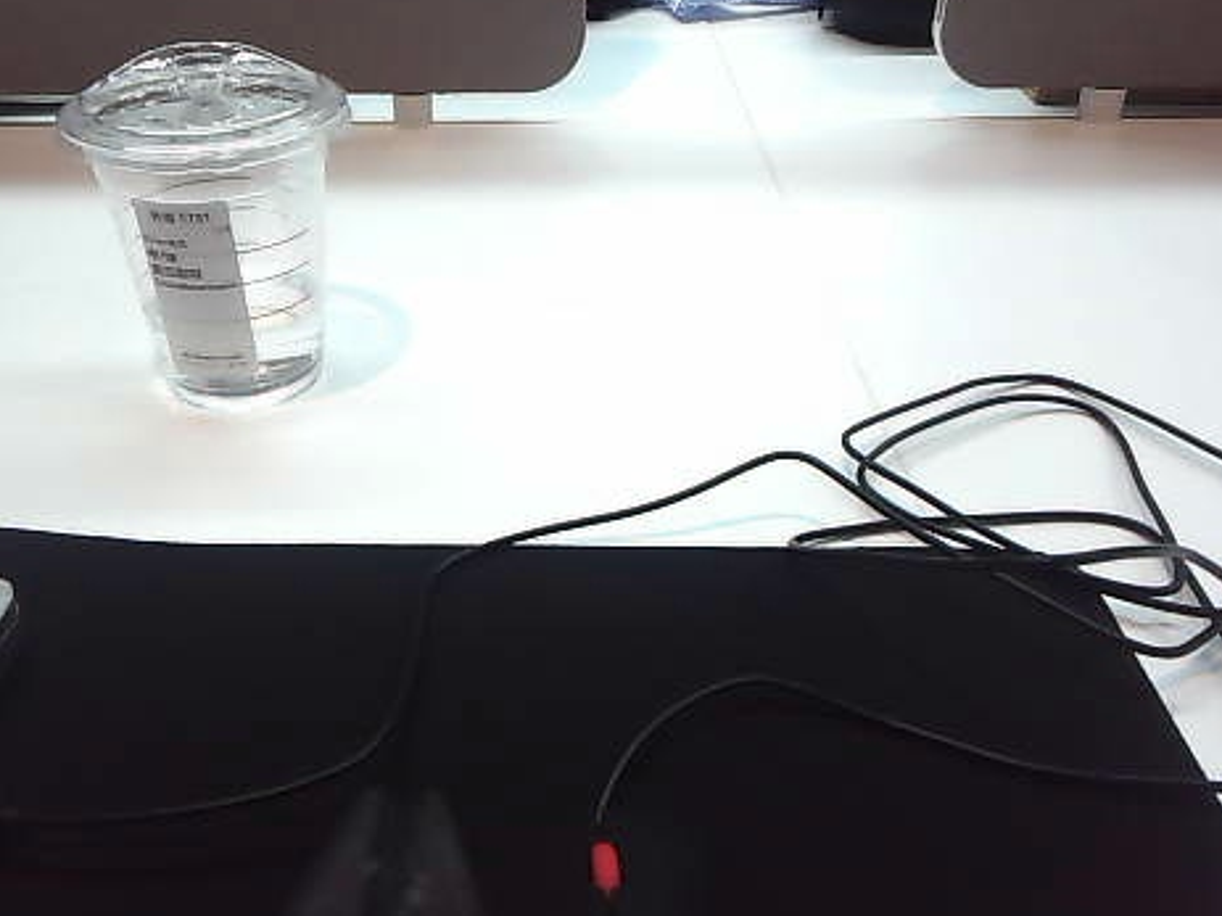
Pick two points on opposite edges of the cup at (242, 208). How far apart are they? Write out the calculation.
True size: about 12.9 cm
Edge pixels: (173, 46), (316, 379)
Apparent size = sqrt((316 - 173)^2 + (379 - 46)^2) = 362 px
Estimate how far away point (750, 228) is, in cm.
58.5
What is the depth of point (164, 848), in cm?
26.9
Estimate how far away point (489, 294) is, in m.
0.525
